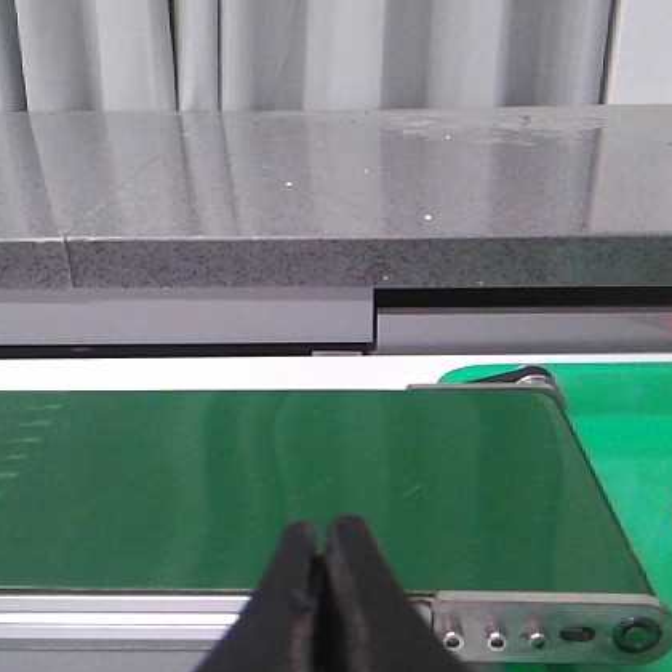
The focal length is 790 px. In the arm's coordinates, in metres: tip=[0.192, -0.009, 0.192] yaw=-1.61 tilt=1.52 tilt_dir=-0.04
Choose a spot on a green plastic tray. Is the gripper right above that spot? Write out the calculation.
Green plastic tray: pixel (663, 428)
Going straight down, the gripper lands: below the picture
Gap right in the picture ≈ 0.201 m
Gap up in the picture ≈ 0.344 m
Picture right, in the arm's axes = (cos(yaw), sin(yaw)) = (cos(-1.61), sin(-1.61)) = (-0.039, -0.999)
Picture up, in the arm's axes = (-sin(yaw), cos(yaw)) = (0.999, -0.039)
Move = gap right * picture right + gap up * picture up = 0.201 * (-0.039, -0.999) + 0.344 * (0.999, -0.039) = (0.336, -0.214) m
Target = tip + move = (0.192, -0.009) + (0.336, -0.214) = (0.528, -0.223) m
Distance to move = sqrt(0.336^2 + (-0.214)^2) = 0.398 m
Lined up (within 0.02 m)? 0.398 >= 0.02, so no
